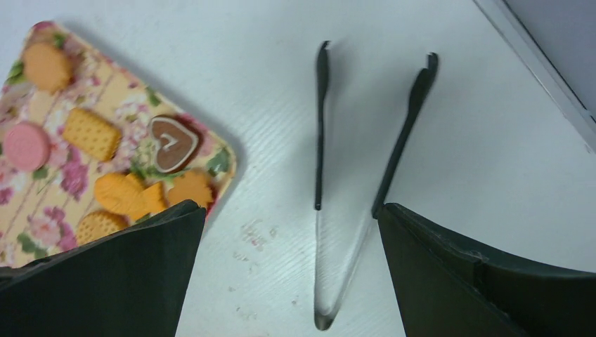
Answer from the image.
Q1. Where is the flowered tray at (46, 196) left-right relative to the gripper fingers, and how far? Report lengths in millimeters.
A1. 236 millimeters left

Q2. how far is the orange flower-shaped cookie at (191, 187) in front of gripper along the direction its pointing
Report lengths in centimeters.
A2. Approx. 7.1 centimeters

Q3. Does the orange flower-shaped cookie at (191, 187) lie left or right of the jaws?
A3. Left

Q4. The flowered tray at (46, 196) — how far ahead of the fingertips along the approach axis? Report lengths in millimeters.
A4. Approx. 84 millimeters

